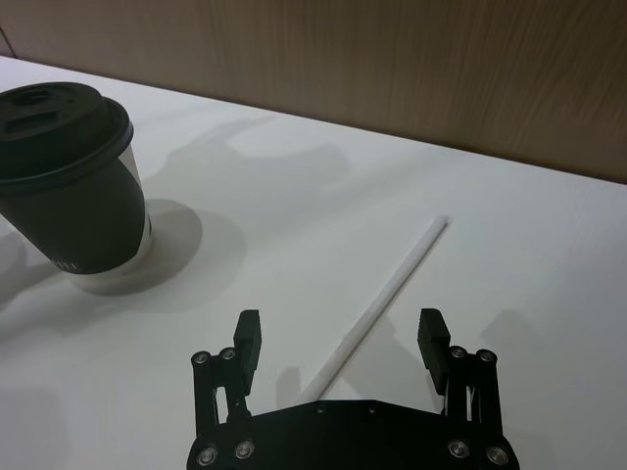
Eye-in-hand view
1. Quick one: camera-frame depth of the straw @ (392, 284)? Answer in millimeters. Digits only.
258
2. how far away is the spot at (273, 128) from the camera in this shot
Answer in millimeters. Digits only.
394
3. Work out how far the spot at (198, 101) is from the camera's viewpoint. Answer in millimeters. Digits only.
438
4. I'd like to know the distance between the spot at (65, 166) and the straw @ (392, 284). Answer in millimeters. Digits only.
199
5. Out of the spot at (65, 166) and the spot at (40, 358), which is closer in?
spot at (65, 166)
